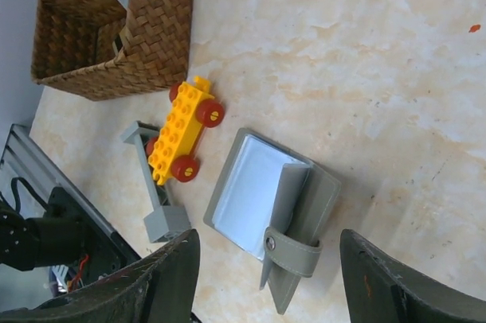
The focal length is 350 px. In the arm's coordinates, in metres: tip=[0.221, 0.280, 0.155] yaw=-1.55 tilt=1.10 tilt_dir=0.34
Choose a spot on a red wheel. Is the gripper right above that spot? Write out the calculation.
Red wheel: pixel (209, 114)
Going straight down, the gripper lands at: (368, 236)
Gap right in the image ≈ -0.147 m
Gap up in the image ≈ 0.119 m
Image right, in the arm's axes = (cos(yaw), sin(yaw)) = (cos(-1.55), sin(-1.55)) = (0.021, -1.000)
Image up, in the arm's axes = (-sin(yaw), cos(yaw)) = (1.000, 0.021)
Move = gap right × image right + gap up × image up = -0.147 × (0.021, -1.000) + 0.119 × (1.000, 0.021) = (0.116, 0.149) m
Target = tip + move = (0.221, 0.280) + (0.116, 0.149) = (0.337, 0.429) m
Length of the move = √(0.116² + 0.149²) = 0.189 m
Lined up (within 0.02 m)? 0.189 ≥ 0.02, so no
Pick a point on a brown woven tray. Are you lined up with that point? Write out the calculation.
Brown woven tray: pixel (155, 23)
Going straight down, the gripper lands at: (368, 236)
Gap right in the image ≈ -0.193 m
Gap up in the image ≈ 0.215 m
Image right, in the arm's axes = (cos(yaw), sin(yaw)) = (cos(-1.55), sin(-1.55)) = (0.021, -1.000)
Image up, in the arm's axes = (-sin(yaw), cos(yaw)) = (1.000, 0.021)
Move = gap right × image right + gap up × image up = -0.193 × (0.021, -1.000) + 0.215 × (1.000, 0.021) = (0.211, 0.198) m
Target = tip + move = (0.221, 0.280) + (0.211, 0.198) = (0.432, 0.478) m
Length of the move = √(0.211² + 0.198²) = 0.289 m
Lined up (within 0.02 m)? 0.289 ≥ 0.02, so no
